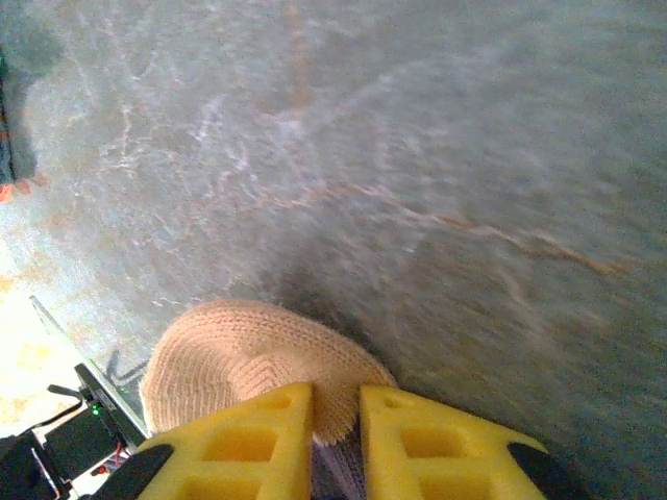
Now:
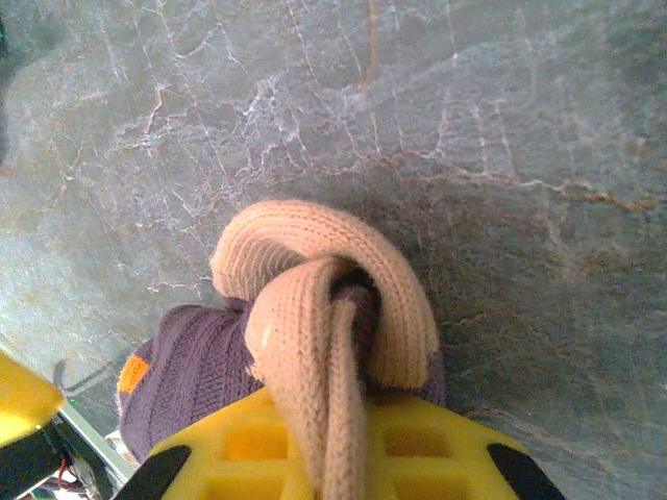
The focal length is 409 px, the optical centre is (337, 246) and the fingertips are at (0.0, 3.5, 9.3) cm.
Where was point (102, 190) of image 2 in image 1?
[102, 207]
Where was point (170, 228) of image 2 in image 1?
[159, 248]
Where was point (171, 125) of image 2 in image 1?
[141, 148]
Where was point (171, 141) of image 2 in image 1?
[144, 163]
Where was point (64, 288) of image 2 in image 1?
[93, 292]
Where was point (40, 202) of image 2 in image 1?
[61, 215]
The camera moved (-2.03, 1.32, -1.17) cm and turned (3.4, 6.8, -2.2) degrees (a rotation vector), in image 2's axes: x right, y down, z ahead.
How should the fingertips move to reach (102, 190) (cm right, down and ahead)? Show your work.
In image 1: (102, 207)
Lens distortion: small
With the camera's turn undone = (102, 207) rotated by (-3.4, -6.8, 2.2) degrees = (35, 219)
Shift in x = 35 - 102 = -67 px
Pixels from centre = 35 - 337 = -302 px
Depth = (focal length × move right - pixels from centre × move ahead) / shift = (409 × (-2.03) - (-302) × (-1.17)) / (-67) = (-830.27 - 353.34) / (-67) = -1183.61 / (-67) = 17.7 cm
Right of the camera = (x - centre x) × depth / focal length = (102 - 337) × 17.7 / 409 = -10.2 cm
Down from the camera = (y - centre y) × depth / focal length = (190 - 246) × 17.7 / 409 = -2.4 cm
Offset = (right, down, depth) - fingertips = (-10.2, -2.4, 17.7) - (0.0, 3.5, 9.3) = (-10.2, -5.9, 8.4) cm
If I closed now, would that point be between the fingertips? no
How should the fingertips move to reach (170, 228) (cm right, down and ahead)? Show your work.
In image 1: (159, 248)
Lens distortion: small
With the camera's turn undone = (159, 248) rotated by (-3.4, -6.8, 2.2) degrees = (97, 265)
Shift in x = 97 - 170 = -73 px
Pixels from centre = 97 - 337 = -240 px
Depth = (focal length × move right - pixels from centre × move ahead) / shift = (409 × (-2.03) - (-240) × (-1.17)) / (-73) = (-830.27 - 280.8) / (-73) = -1111.07 / (-73) = 15.2 cm
Right of the camera = (x - centre x) × depth / focal length = (170 - 337) × 15.2 / 409 = -6.2 cm
Down from the camera = (y - centre y) × depth / focal length = (228 - 246) × 15.2 / 409 = -0.7 cm
Offset = (right, down, depth) - fingertips = (-6.2, -0.7, 15.2) - (0.0, 3.5, 9.3) = (-6.2, -4.2, 5.9) cm
If I closed now, would that point be between the fingertips? no
